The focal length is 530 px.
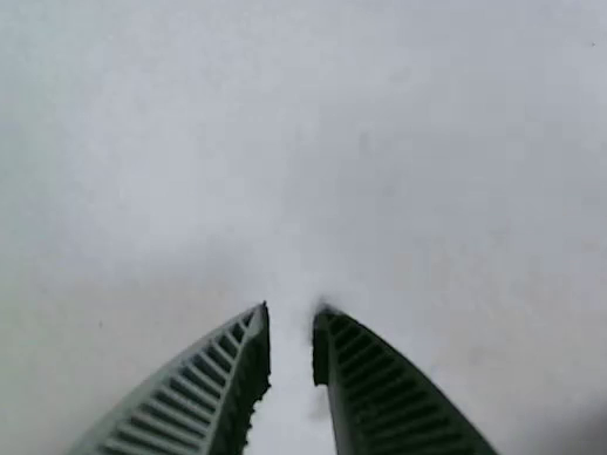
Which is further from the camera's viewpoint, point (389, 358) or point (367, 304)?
point (367, 304)

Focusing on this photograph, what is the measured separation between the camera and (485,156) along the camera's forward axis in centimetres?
18.4

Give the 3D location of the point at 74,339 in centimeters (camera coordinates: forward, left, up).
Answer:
(15.9, 6.8, -3.3)

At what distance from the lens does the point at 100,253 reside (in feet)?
0.54

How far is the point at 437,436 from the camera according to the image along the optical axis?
0.280ft

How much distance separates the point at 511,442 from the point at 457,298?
0.04 m

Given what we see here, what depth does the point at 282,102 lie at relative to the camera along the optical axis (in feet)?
0.60

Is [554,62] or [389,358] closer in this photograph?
[389,358]

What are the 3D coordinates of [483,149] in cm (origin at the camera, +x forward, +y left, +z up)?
(18.5, -6.2, 2.7)

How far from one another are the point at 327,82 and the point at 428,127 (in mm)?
38

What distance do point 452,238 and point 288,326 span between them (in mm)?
61

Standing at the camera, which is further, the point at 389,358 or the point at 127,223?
the point at 127,223

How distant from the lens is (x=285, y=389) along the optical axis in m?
0.16

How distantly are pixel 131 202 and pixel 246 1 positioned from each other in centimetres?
8.6

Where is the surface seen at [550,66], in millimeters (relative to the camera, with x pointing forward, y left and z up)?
(195, -90, 59)

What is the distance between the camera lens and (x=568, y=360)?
0.554 ft

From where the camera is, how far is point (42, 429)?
152 mm

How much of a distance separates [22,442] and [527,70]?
203 mm

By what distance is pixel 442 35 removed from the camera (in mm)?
195

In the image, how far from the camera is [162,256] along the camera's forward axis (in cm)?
16.7

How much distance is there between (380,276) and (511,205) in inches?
2.02
